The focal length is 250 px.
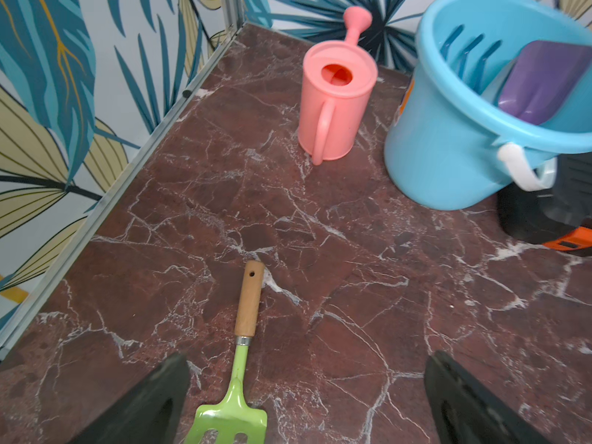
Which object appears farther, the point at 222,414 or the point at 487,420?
the point at 222,414

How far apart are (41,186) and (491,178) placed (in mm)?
530

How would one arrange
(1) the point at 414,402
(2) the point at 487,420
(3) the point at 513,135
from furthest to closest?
(1) the point at 414,402
(3) the point at 513,135
(2) the point at 487,420

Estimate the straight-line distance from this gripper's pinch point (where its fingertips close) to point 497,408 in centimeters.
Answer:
5.9

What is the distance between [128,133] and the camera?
0.394 m

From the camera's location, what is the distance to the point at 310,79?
30.4cm

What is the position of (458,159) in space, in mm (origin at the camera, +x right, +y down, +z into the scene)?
(174, -63, 259)

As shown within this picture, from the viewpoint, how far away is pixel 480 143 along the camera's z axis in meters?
0.233

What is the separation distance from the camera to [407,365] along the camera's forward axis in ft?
1.018

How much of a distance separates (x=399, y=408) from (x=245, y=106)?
1.636 ft

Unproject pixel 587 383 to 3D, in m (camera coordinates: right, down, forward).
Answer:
(0.393, 0.203, 0.318)

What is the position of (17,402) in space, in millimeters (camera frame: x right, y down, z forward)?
(-277, 168, 259)

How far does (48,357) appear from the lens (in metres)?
0.278

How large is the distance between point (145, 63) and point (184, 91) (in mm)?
77

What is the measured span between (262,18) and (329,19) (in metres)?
0.147

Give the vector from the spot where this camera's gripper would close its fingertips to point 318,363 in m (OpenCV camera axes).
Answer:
(0.024, 0.110, 0.204)

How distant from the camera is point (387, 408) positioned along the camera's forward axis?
288 mm

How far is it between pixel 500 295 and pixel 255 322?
1.146 ft

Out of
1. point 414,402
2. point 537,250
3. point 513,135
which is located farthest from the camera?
point 537,250

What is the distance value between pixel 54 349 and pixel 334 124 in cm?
41.2

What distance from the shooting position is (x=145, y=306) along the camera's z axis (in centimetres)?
30.8

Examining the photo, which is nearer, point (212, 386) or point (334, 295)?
point (212, 386)

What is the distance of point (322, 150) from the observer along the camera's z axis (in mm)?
358

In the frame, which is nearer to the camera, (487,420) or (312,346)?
(487,420)

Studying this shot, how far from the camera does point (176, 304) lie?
0.312 metres

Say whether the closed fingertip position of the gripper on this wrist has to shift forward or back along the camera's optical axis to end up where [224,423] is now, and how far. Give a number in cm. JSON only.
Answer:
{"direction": "forward", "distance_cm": 16.9}

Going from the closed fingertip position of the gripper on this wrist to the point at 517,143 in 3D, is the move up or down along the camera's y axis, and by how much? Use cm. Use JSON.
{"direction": "up", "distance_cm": 11.4}
